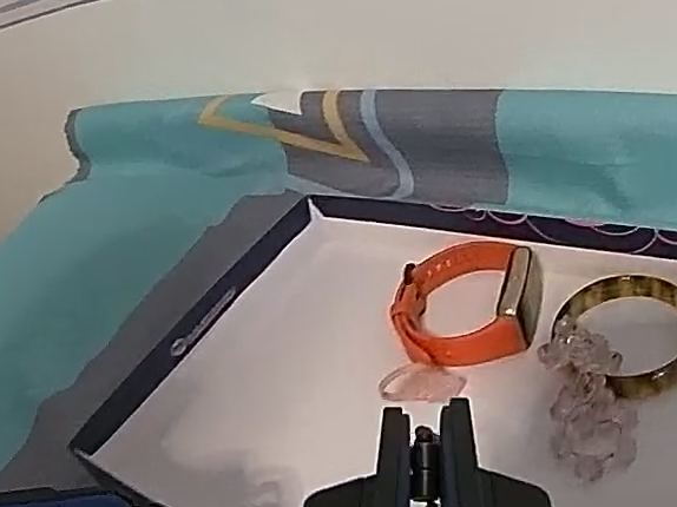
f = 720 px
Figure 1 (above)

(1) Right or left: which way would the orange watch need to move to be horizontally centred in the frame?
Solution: Left
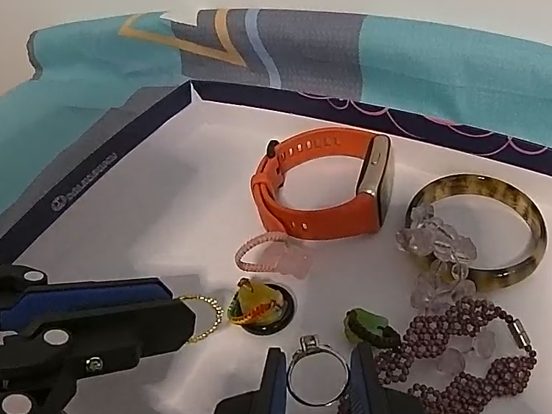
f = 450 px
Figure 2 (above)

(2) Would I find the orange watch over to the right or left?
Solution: Right
